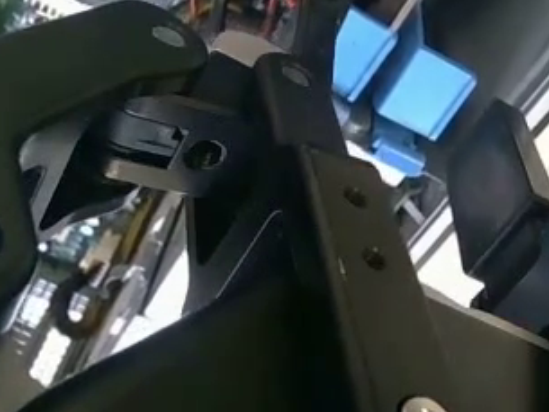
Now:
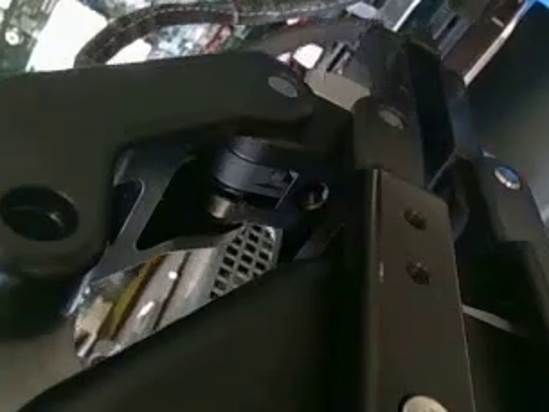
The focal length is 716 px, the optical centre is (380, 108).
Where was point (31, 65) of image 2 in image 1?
out of view
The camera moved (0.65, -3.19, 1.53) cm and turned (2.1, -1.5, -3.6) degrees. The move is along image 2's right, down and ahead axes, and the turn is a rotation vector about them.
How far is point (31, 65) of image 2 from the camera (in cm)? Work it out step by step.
Match in image 1: out of view, so can't triangulate
Depth ≈ 33.8 cm
